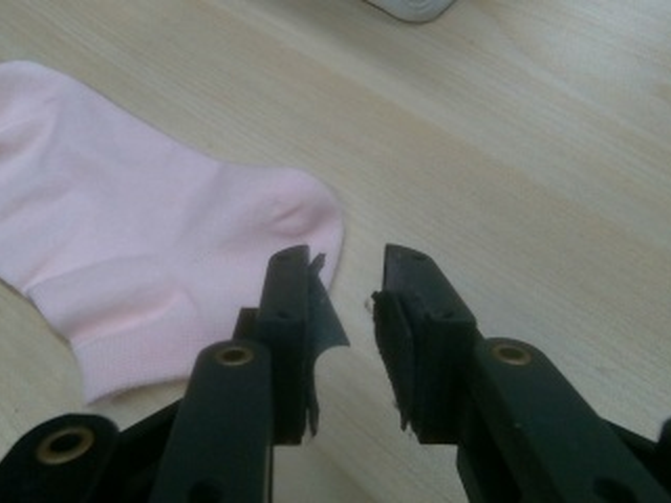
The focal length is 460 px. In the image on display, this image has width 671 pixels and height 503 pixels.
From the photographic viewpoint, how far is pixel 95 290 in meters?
0.154

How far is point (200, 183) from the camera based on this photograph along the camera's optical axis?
17.2cm

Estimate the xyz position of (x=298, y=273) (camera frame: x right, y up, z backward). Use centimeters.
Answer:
(-0.8, -0.4, -9.2)

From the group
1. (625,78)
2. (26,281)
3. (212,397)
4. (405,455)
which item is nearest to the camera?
(212,397)

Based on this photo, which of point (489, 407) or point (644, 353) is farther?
point (644, 353)

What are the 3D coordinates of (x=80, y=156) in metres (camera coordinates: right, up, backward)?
(-0.104, 0.039, -0.178)

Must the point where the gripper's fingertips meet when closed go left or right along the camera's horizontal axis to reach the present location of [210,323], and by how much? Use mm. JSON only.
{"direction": "left", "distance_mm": 43}

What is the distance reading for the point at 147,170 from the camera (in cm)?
17.4

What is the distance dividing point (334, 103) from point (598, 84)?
10.5 centimetres

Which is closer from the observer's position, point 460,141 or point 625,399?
point 625,399

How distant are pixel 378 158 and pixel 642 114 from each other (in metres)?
0.102

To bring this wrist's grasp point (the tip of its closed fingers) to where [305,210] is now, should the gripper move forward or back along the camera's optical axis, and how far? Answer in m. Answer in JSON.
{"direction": "forward", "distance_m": 0.053}

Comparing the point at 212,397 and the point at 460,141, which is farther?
the point at 460,141

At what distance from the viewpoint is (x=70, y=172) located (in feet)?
0.573

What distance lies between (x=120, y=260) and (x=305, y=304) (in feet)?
0.352

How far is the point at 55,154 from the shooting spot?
7.04 inches

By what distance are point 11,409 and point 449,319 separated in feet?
0.471

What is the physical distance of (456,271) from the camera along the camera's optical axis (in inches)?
6.14

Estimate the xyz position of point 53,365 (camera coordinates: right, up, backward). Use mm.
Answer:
(-94, -38, -144)

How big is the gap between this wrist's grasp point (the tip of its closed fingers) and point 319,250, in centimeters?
4.8

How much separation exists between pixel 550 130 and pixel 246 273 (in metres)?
0.126

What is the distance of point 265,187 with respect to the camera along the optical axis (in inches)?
6.70

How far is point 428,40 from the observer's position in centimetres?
19.8

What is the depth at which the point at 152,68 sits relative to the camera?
19.6cm

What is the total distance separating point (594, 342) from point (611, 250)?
0.033 m

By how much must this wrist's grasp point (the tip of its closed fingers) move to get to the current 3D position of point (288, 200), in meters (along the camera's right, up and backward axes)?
(-0.019, 0.025, -0.055)

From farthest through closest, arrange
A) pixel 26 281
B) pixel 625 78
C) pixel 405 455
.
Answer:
pixel 625 78 → pixel 26 281 → pixel 405 455
